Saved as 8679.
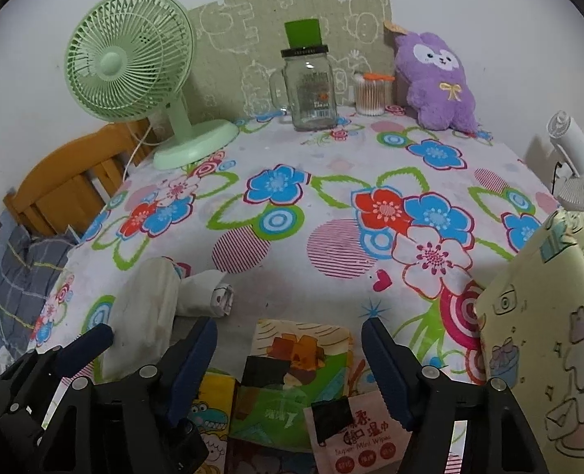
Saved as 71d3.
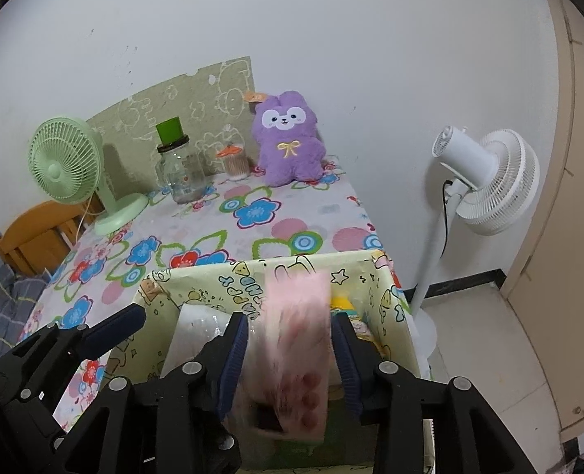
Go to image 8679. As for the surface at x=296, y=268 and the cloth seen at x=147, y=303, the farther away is the surface at x=296, y=268.
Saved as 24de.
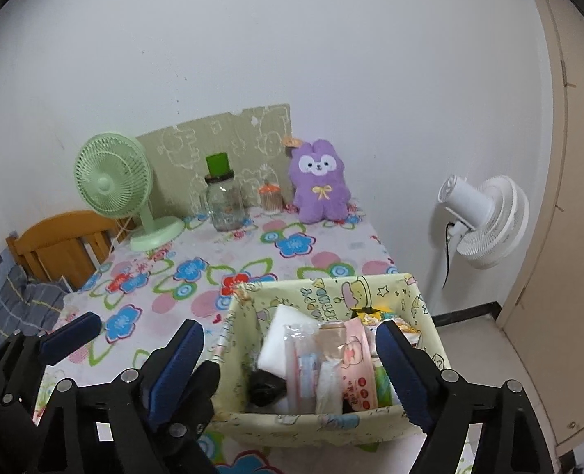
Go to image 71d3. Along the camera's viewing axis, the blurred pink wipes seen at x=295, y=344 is 11 cm out.
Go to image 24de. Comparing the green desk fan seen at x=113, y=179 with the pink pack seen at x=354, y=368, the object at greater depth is the green desk fan.
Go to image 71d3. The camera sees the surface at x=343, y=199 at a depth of 43 cm.
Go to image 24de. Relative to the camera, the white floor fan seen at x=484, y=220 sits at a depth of 54 cm.
